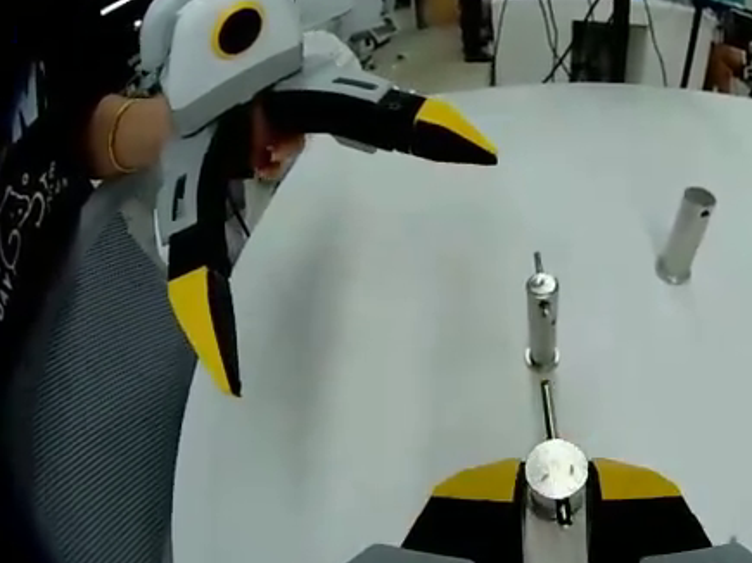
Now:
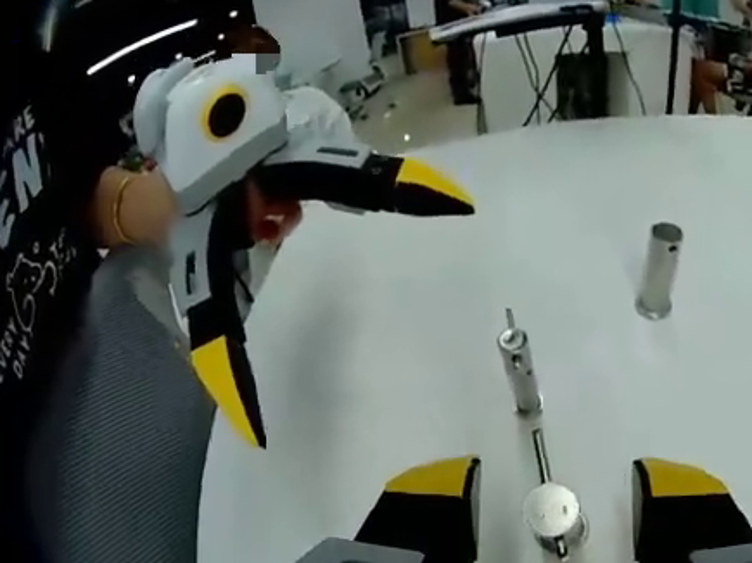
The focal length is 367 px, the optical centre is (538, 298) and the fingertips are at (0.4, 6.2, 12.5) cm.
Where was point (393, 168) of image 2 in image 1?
[413, 105]
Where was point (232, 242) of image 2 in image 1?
[229, 170]
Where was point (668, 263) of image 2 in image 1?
[696, 228]
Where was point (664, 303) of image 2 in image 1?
[685, 269]
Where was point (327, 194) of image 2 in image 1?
[338, 127]
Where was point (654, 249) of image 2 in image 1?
[684, 213]
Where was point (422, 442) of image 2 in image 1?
[423, 393]
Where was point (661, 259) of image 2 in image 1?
[690, 224]
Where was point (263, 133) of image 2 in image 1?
[277, 56]
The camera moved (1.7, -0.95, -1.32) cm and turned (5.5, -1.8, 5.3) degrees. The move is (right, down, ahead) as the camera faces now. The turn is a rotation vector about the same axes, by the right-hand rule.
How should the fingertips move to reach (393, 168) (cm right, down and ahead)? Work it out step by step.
Same point in image 1: (413, 105)
Lens distortion: too large to triangulate
Estimated depth ≈ 18.1 cm
Right of the camera ≈ -8.0 cm
Down from the camera ≈ -7.2 cm
Offset = (right, down, depth) - fingertips = (-8.0, -7.2, 18.1) - (0.4, 6.2, 12.5) = (-8.4, -13.4, 5.6) cm
If I closed now, would that point be between the fingertips? no
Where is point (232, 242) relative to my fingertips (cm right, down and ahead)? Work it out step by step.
Same point in image 1: (229, 170)
Lens distortion: too large to triangulate
Estimated depth ≈ 14.3 cm
Right of the camera ≈ -16.4 cm
Down from the camera ≈ -3.0 cm
Offset = (right, down, depth) - fingertips = (-16.4, -3.0, 14.3) - (0.4, 6.2, 12.5) = (-16.8, -9.2, 1.8) cm
If I closed now, would that point be between the fingertips? no
